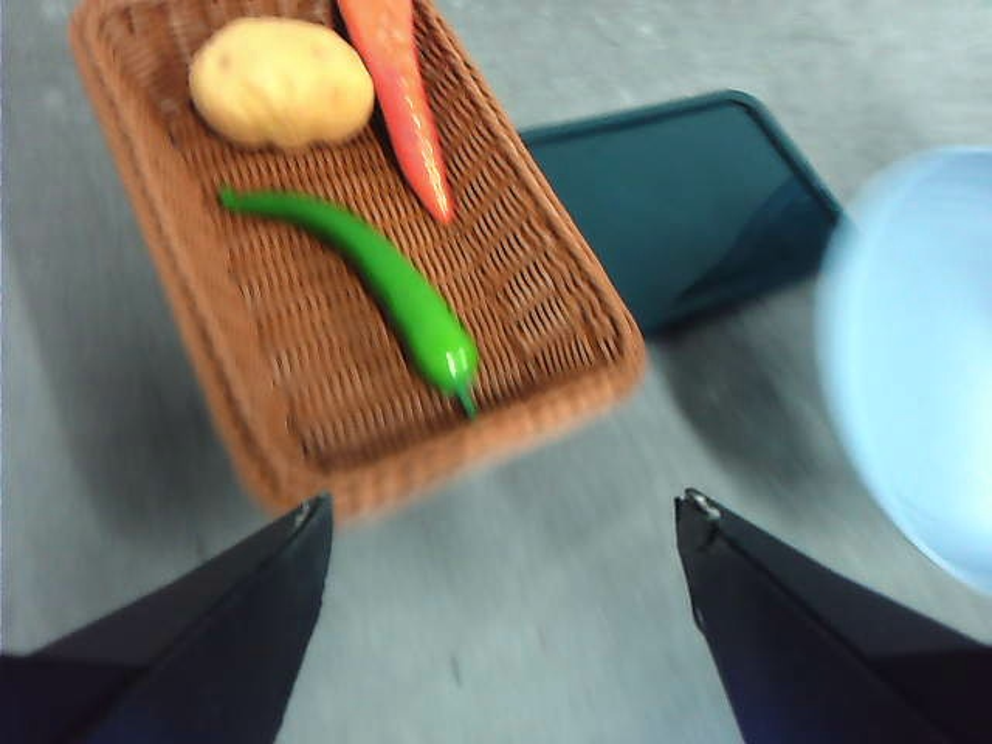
**Question:** Quick one: lateral offset from the jaws to the wicker basket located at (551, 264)? No need to be exact.
**Answer:** 2 cm to the right

**Question:** to point at the carrot how must the gripper move in left right and up down
No need to be exact.
**Answer:** 6 cm to the left, 8 cm up

**Question:** What's the left-right separation from the fingertips to the green pepper? No need to be exact.
**Answer:** 7 cm to the left

